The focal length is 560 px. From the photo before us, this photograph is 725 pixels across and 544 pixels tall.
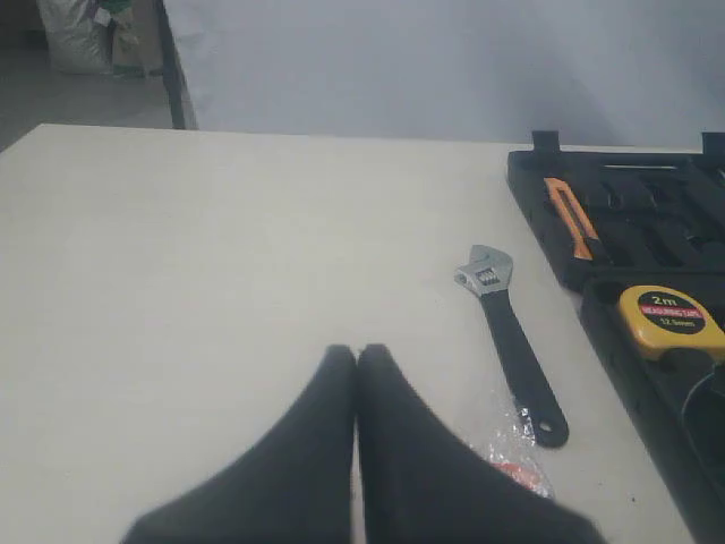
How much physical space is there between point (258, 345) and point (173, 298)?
0.086 metres

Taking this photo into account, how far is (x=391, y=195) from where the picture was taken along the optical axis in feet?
1.738

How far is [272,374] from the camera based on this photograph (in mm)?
365

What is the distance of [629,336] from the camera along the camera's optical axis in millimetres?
333

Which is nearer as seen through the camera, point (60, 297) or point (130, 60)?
point (60, 297)

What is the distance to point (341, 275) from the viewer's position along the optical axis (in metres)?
0.439

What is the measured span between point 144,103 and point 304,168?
7.647ft

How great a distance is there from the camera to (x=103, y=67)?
2966 millimetres

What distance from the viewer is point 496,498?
61 mm

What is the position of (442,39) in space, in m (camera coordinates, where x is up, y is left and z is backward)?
(0.244, -0.096, -0.659)

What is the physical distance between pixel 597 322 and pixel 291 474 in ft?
1.096

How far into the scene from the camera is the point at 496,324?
1.248 feet

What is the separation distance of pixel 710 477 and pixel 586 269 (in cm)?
15.6

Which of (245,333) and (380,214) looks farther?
(380,214)

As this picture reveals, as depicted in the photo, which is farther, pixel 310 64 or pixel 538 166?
pixel 310 64

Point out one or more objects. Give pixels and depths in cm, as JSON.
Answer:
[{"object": "wrench", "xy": [514, 339], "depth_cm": 36.8}]

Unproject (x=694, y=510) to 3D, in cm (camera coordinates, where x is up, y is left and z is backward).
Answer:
(-13.0, -16.5, -27.7)

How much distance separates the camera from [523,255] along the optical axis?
452mm
